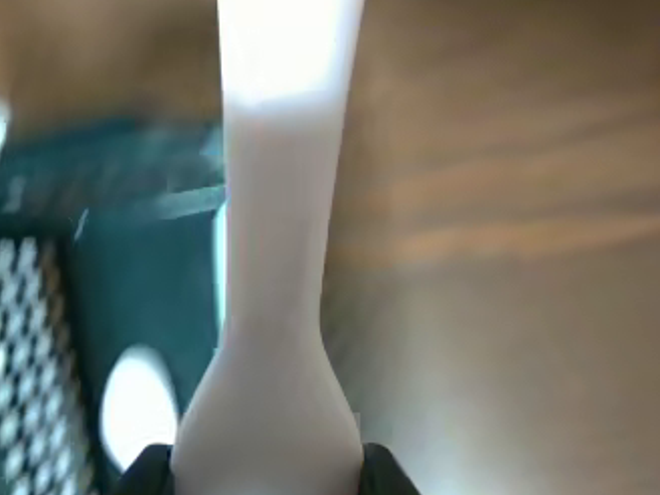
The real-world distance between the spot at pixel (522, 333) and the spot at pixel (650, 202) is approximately 3 inches.
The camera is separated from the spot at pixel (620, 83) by 11 inches.
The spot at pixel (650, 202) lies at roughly 11 inches from the camera.
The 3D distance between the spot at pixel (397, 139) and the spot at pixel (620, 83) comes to 4 inches.
